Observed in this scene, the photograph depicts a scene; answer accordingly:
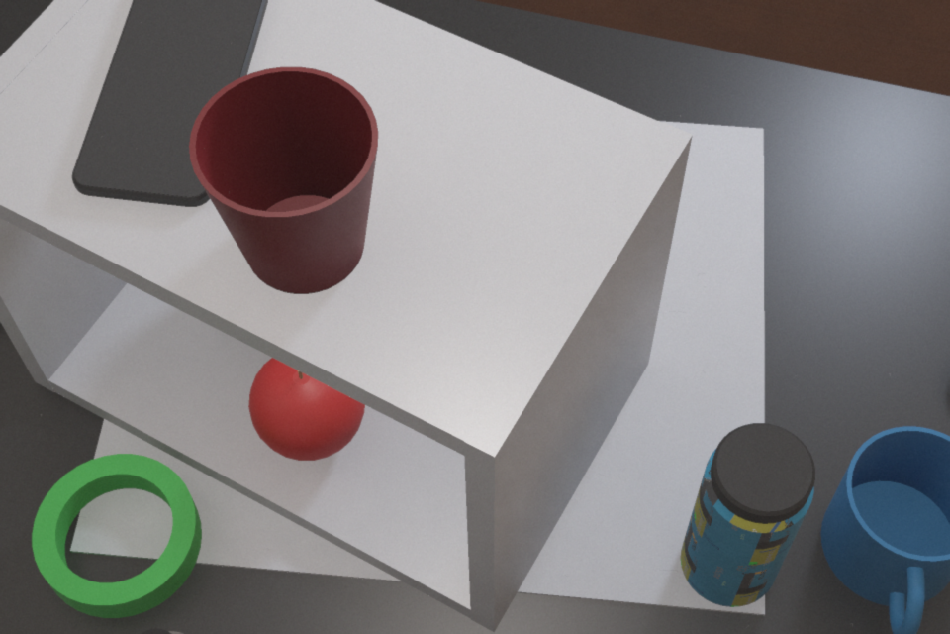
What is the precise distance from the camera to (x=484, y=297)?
744mm

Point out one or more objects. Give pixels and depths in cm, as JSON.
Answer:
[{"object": "cup", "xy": [290, 166], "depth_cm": 75.7}]

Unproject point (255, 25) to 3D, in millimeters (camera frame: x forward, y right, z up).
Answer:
(831, -126, 168)

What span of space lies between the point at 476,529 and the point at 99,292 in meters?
0.37

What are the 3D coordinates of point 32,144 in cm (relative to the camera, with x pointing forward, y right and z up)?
(79.9, -24.5, 9.6)

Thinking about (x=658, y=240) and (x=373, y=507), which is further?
(x=373, y=507)

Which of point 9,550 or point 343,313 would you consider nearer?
point 343,313

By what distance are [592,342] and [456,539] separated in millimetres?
207

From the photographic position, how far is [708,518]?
843 millimetres

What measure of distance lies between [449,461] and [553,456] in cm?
14.0

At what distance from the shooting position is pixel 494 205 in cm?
77.4

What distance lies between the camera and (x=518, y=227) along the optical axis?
767mm

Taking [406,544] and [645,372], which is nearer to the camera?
[406,544]

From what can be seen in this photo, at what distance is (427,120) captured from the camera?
2.638 feet

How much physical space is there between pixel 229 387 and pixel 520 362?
33.4 cm

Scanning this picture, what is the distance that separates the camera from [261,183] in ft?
2.48

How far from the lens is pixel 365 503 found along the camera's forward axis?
950 mm

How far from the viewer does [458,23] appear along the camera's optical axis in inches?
46.84
